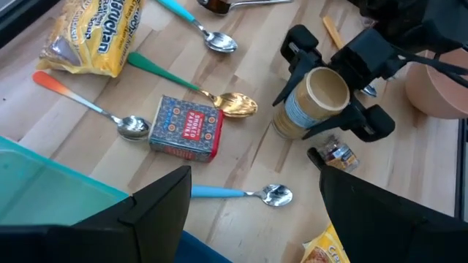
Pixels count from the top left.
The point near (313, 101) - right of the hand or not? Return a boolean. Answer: True
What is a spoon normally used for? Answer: Eating or stirring food
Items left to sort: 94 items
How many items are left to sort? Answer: There are 94 items left to sort.
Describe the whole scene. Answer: Several spoons with colored handles are scattered on a light wooden surface along with a small patterned box and yellow packages. A black robotic gripper is holding a round container on the right, and part of a teal bin shows at the left.
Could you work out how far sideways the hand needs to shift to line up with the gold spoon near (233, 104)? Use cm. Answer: 1.5 centimeters left, more or less.
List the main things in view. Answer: Spoons, patterned box, yellow packages, round container, teal bin, black grippers
